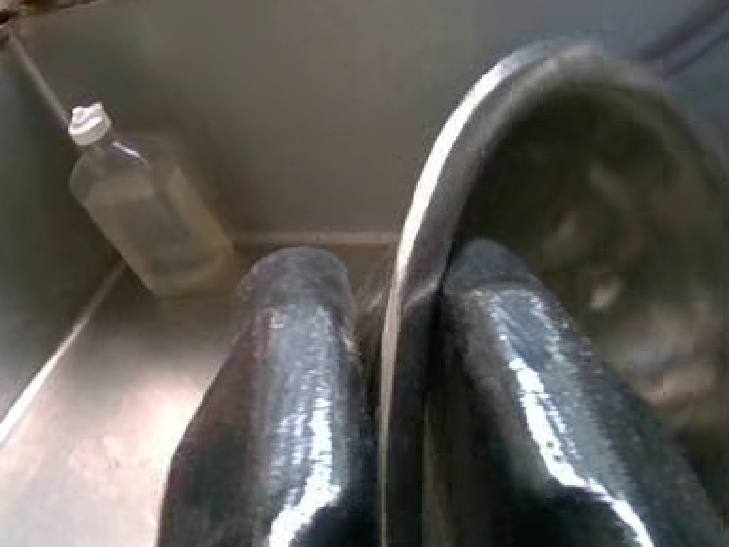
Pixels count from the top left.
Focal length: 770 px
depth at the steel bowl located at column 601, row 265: 15.6 cm
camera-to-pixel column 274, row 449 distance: 5.9 cm
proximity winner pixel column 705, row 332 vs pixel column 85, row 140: pixel column 705, row 332
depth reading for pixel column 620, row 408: 6.5 cm
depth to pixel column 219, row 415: 6.5 cm
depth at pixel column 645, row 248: 15.9 cm
